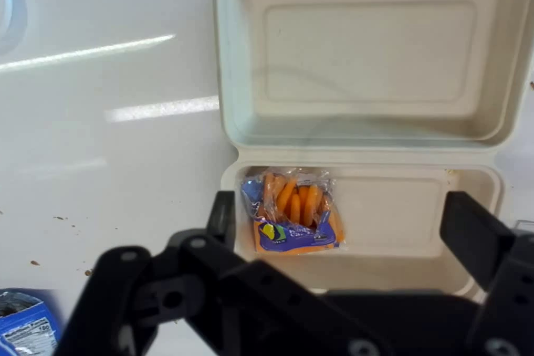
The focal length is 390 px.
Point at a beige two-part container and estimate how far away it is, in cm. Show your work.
Pixel: (375, 65)
Endpoints: (229, 138), (507, 138)
Span in pixels = 507 - 229 = 278 px
Actual span ≈ 21.6 cm
Depth = focal length · actual span / span in pixels = 390 · 21.6 / 278 = 30.3 cm
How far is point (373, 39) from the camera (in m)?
0.31
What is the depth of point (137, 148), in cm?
37.8
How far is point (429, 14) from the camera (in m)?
0.29
